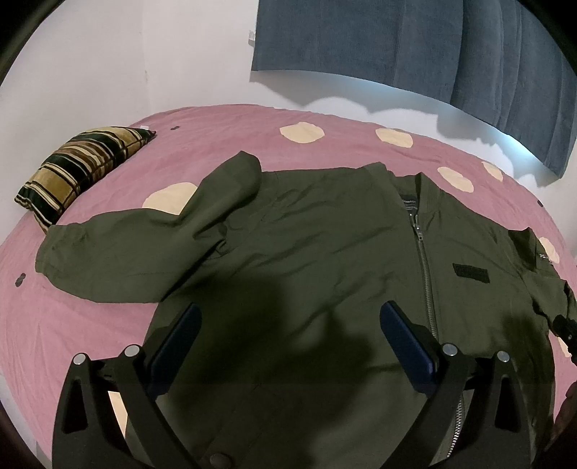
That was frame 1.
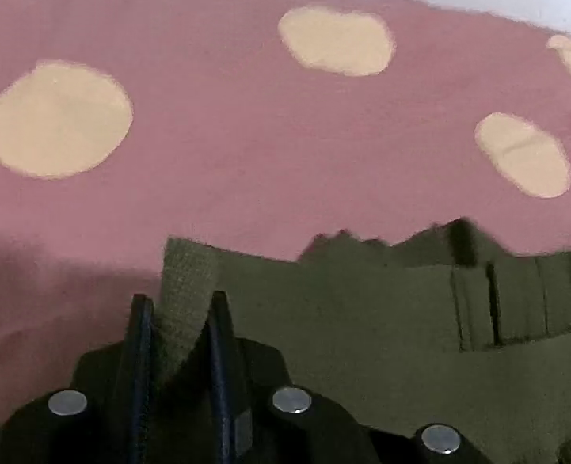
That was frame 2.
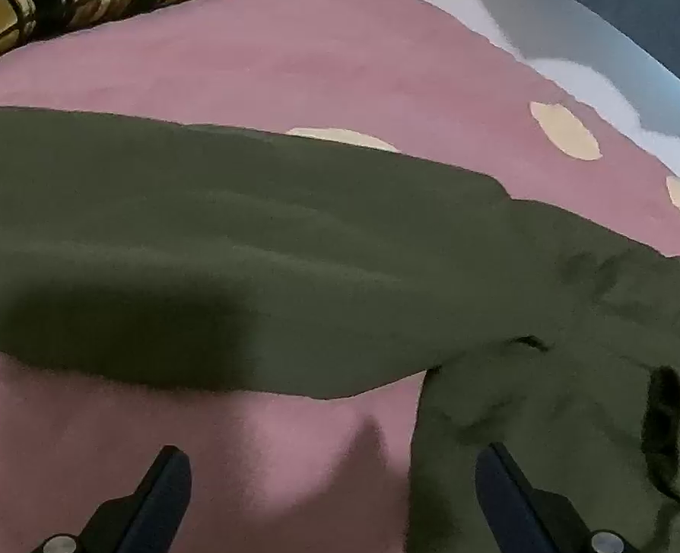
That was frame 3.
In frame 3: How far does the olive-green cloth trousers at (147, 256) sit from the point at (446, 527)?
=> 15.3 cm
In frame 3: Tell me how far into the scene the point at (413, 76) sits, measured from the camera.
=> 42.6 cm
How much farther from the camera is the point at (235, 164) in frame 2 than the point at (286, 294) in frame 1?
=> 10.6 cm
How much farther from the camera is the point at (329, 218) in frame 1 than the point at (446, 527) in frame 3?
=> 12.8 cm
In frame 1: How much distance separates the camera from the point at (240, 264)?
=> 22.1 cm
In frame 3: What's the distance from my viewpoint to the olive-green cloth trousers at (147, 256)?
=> 17.1 cm
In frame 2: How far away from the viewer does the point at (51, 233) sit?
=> 24.6 cm
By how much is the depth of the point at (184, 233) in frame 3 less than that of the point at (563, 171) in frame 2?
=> 21.4 cm
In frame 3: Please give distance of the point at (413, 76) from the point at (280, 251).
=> 30.5 cm
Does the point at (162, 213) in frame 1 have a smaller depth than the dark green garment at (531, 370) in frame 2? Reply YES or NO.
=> NO
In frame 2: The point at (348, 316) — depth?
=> 20.9 cm
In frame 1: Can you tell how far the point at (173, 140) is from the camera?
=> 46.4 cm
